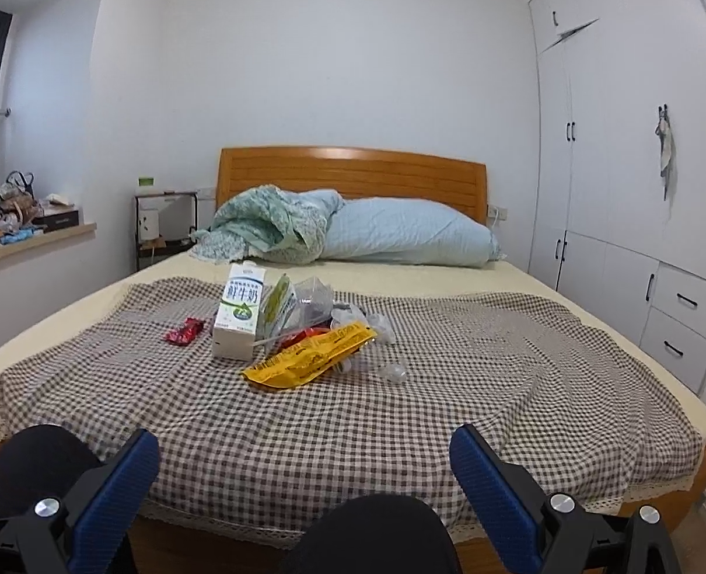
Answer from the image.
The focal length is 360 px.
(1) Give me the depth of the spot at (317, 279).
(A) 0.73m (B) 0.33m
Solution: (A)
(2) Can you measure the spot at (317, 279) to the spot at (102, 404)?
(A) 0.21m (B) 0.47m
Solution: (B)
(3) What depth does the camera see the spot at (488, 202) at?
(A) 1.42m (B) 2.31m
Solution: (B)
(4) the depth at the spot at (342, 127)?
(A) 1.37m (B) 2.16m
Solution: (B)
